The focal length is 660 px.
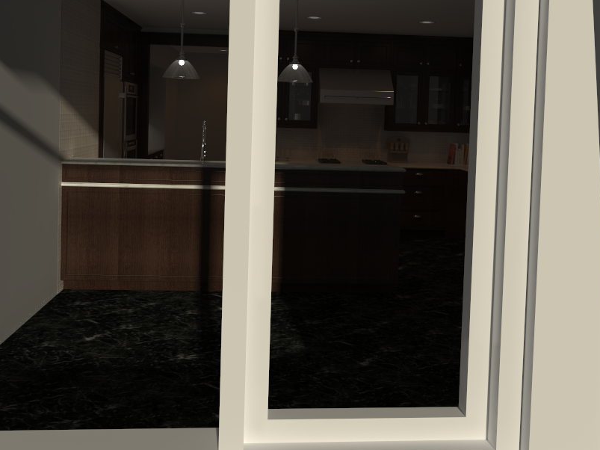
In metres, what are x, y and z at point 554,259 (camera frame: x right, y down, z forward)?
(0.66, 0.09, 1.72)

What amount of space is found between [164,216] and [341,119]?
387 cm

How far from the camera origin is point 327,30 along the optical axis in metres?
8.10

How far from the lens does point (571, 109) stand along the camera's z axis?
1.66 m

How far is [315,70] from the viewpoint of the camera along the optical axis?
8.34 meters

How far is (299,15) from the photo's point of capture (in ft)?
22.7

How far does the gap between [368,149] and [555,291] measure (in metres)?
7.21

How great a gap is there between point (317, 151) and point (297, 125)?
1.79 ft

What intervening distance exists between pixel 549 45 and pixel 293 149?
7228mm

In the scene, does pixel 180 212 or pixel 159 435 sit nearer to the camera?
pixel 159 435

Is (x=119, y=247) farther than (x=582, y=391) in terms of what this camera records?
Yes

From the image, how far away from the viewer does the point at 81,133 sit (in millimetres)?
5911

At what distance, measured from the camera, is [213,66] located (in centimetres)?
1198

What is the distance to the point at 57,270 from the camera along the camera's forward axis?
18.0 ft

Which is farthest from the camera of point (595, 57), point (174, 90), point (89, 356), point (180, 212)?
point (174, 90)

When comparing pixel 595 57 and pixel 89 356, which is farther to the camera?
pixel 89 356

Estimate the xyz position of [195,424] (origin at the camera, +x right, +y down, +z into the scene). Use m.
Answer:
(-0.51, 0.97, 3.38)

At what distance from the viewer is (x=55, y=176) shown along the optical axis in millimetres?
5272

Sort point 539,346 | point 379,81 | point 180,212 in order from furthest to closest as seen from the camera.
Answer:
1. point 379,81
2. point 180,212
3. point 539,346

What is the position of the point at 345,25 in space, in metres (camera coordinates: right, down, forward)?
(0.54, -2.35, 7.56)

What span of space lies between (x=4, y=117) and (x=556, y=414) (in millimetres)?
3659

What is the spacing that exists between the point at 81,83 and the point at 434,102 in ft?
15.1

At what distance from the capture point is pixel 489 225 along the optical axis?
181cm
